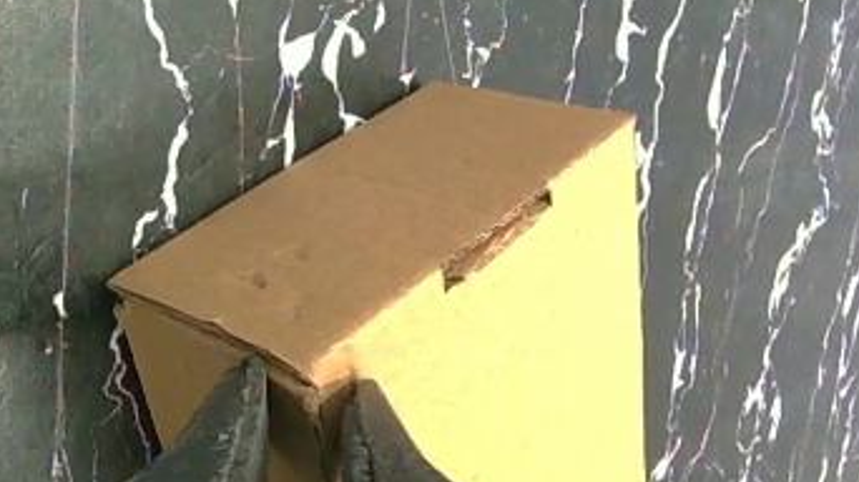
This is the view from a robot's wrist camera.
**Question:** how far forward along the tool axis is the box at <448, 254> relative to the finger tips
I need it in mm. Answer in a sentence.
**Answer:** Along the gripper's pointing direction, the box at <448, 254> lies ahead of the fingertips by 21 mm.

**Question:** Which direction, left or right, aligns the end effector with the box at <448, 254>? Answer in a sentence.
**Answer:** To center on the box at <448, 254>, the arm must translate right.

